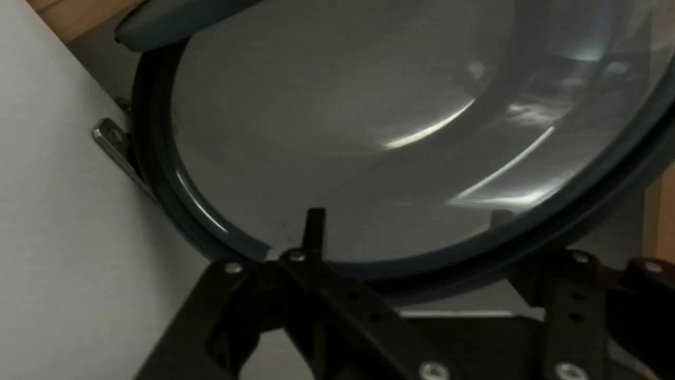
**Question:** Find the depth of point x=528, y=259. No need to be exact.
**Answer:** about 133 millimetres

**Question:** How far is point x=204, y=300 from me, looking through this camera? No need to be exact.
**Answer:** about 98 millimetres

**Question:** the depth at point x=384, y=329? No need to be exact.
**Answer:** about 82 millimetres

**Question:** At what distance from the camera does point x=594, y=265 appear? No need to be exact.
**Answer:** about 118 millimetres

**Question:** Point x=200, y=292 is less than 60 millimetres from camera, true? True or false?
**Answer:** false

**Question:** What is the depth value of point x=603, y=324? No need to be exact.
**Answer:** about 84 millimetres

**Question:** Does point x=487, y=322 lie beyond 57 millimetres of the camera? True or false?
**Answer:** true

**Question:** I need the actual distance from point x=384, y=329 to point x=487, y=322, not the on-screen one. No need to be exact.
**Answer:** about 30 millimetres

